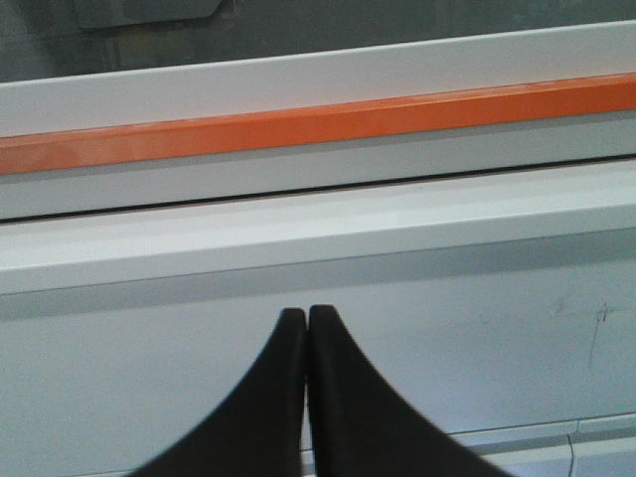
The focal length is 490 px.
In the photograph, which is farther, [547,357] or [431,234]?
[547,357]

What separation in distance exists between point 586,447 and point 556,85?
0.315 meters

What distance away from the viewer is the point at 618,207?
33.7 centimetres

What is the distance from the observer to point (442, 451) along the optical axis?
0.204 ft

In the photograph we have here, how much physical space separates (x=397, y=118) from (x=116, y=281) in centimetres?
22.4

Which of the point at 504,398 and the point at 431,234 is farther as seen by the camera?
the point at 504,398

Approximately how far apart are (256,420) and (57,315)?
1.067 ft

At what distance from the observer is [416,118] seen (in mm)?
342

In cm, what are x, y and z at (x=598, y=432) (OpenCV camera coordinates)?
(25.6, 18.8, 42.7)

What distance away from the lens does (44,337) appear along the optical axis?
0.354 m

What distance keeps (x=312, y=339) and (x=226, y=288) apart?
0.849ft

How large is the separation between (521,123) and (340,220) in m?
0.151

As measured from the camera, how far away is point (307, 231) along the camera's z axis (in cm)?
33.7

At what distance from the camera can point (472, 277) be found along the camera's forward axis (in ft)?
1.178

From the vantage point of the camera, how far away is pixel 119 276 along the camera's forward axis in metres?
0.336

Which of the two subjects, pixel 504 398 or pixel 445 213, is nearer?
pixel 445 213

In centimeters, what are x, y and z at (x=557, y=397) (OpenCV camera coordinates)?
(21.1, 15.0, 41.0)

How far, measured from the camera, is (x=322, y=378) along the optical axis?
8.6cm

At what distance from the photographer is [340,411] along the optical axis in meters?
0.073

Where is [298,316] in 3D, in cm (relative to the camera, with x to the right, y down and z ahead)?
(-0.1, 2.2, 11.1)

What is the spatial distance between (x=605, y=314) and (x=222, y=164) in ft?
1.034
